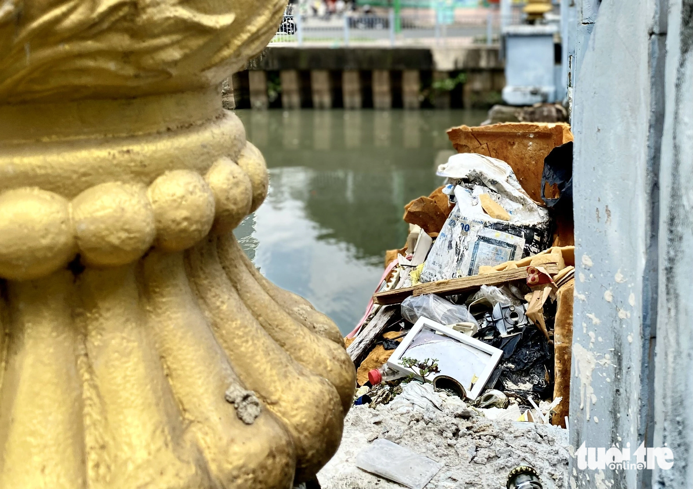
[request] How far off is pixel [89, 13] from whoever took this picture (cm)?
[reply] The camera is 148.1 centimetres from pixel [89, 13].
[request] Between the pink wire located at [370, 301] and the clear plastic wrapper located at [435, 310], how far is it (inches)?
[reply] Around 12.6 inches, point to point.
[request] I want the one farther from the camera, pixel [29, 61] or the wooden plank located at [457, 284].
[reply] The wooden plank located at [457, 284] is further away.
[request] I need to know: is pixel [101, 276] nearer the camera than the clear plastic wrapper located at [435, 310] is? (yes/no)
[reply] yes
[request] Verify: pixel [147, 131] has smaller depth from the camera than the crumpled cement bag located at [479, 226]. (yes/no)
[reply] yes
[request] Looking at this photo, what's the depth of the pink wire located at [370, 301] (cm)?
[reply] The depth is 307.2 centimetres.
